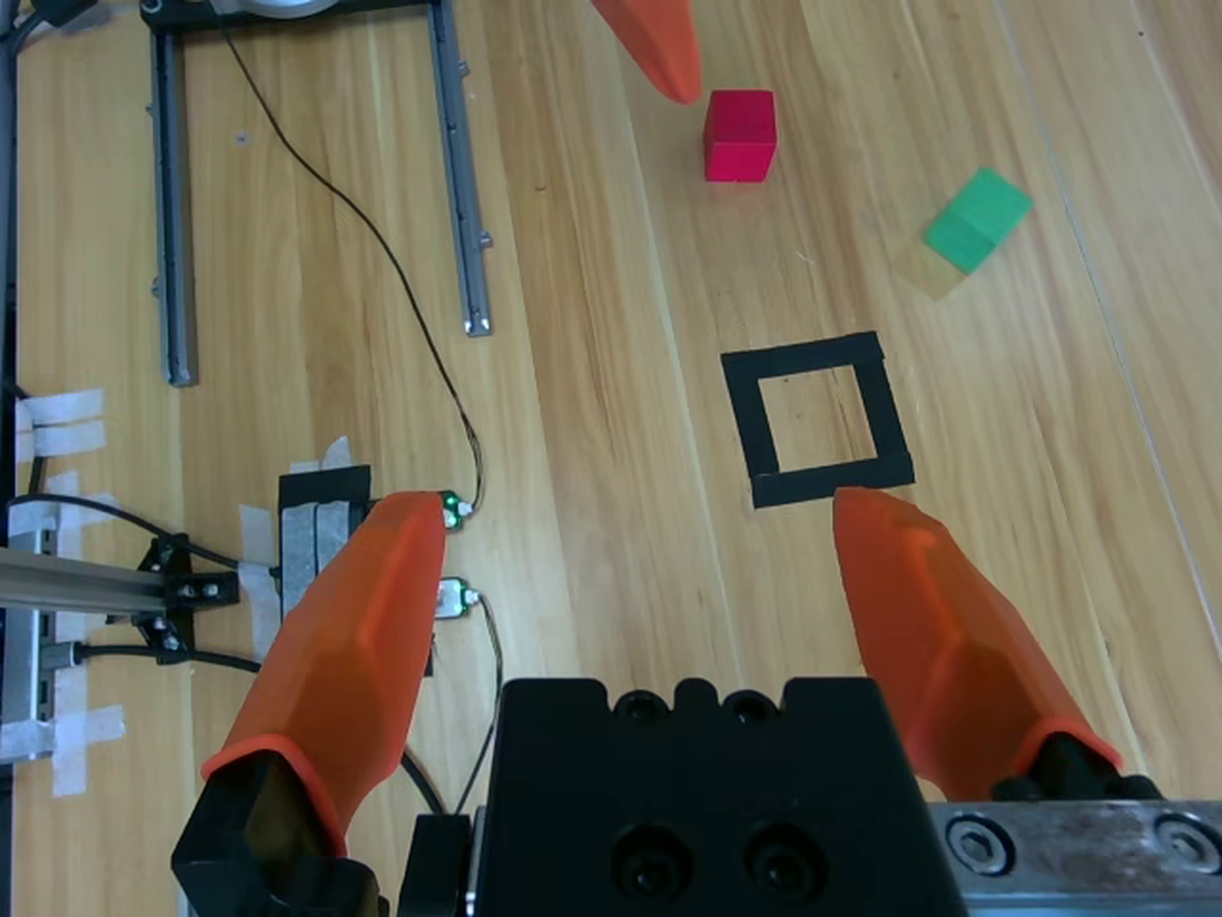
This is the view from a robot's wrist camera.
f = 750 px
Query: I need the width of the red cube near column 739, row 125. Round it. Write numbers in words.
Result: four centimetres
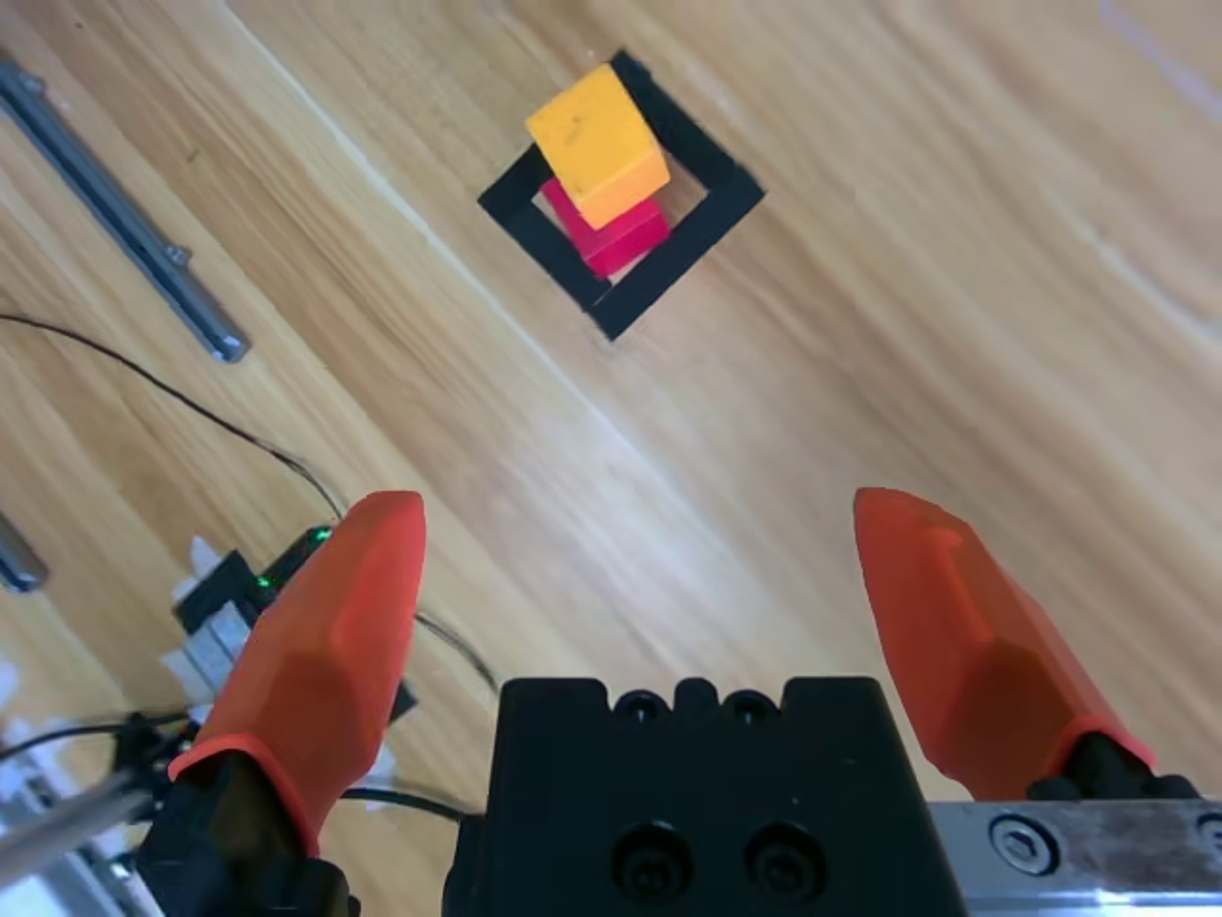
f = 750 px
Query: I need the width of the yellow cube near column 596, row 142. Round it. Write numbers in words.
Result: four centimetres
